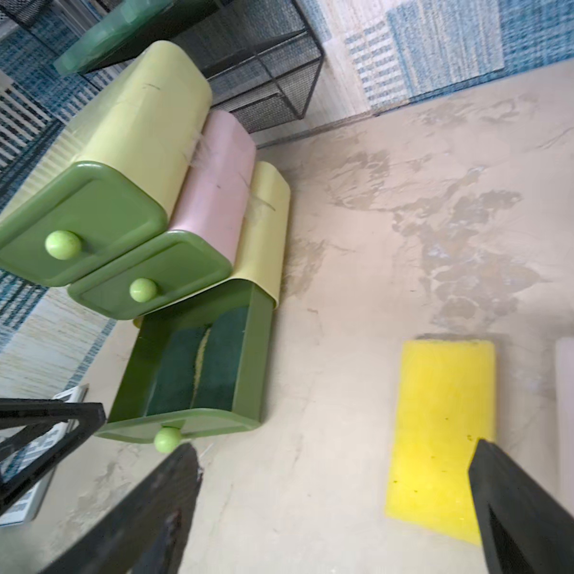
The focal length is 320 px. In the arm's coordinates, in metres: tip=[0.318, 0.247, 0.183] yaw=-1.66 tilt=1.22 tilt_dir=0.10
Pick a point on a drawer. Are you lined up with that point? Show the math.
Drawer: at (173, 266)
Where the gripper would land, going straight down: (451, 528)
Offset right in the image ≈ -0.200 m
Offset up in the image ≈ 0.197 m
Image right, in the arm's axes = (cos(yaw), sin(yaw)) = (cos(-1.66), sin(-1.66)) = (-0.089, -0.996)
Image up, in the arm's axes = (-sin(yaw), cos(yaw)) = (0.996, -0.089)
Move = offset right × image right + offset up × image up = -0.200 × (-0.089, -0.996) + 0.197 × (0.996, -0.089) = (0.214, 0.182) m
Target = tip + move = (0.318, 0.247) + (0.214, 0.182) = (0.532, 0.429) m
Length of the move = √(0.214² + 0.182²) = 0.281 m
Lined up (within 0.02 m)? 0.281 ≥ 0.02, so no
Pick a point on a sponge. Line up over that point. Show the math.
Sponge: at (444, 417)
Where the gripper would land, going straight down: (451, 528)
Offset right in the image ≈ 0.010 m, ignoring height (the point only appears left of the landing spot because of the viewpoint)
Offset up in the image ≈ 0.058 m
Image right, in the arm's axes = (cos(yaw), sin(yaw)) = (cos(-1.66), sin(-1.66)) = (-0.089, -0.996)
Image up, in the arm's axes = (-sin(yaw), cos(yaw)) = (0.996, -0.089)
Move = offset right × image right + offset up × image up = 0.010 × (-0.089, -0.996) + 0.058 × (0.996, -0.089) = (0.057, -0.015) m
Target = tip + move = (0.318, 0.247) + (0.057, -0.015) = (0.375, 0.232) m
Length of the move = √(0.057² + (-0.015)²) = 0.059 m
Lined up before moving (within 0.02 m)? 0.059 ≥ 0.02, so no
